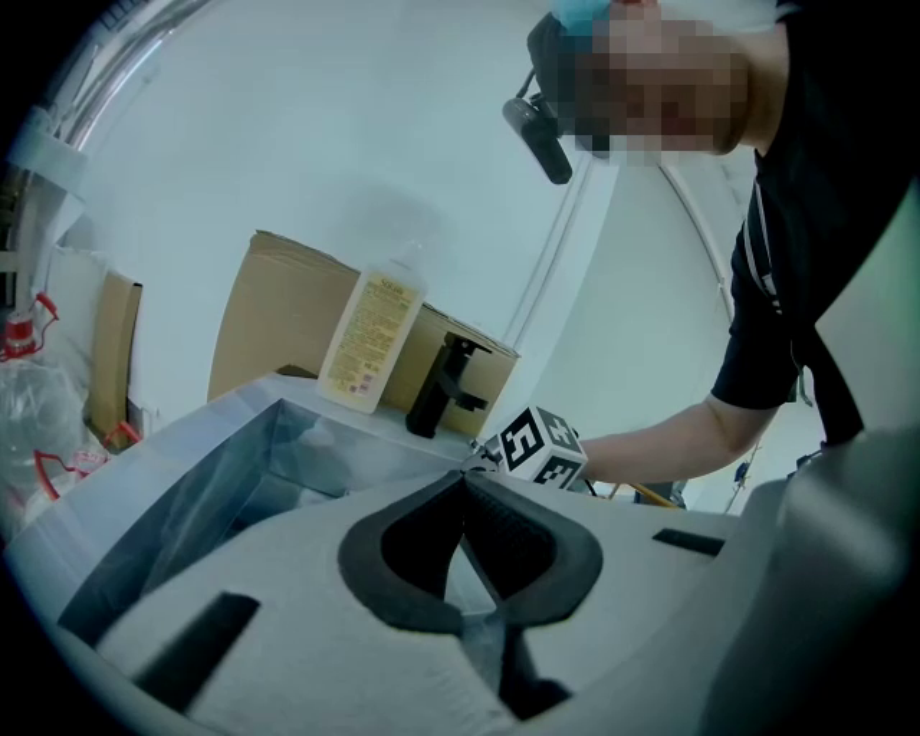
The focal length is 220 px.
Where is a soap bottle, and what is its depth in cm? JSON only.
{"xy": [373, 338], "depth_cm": 29.0}
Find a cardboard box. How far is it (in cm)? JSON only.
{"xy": [273, 316], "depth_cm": 33.5}
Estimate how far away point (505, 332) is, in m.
0.493
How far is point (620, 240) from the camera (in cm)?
72.2
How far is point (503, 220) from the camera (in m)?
0.445
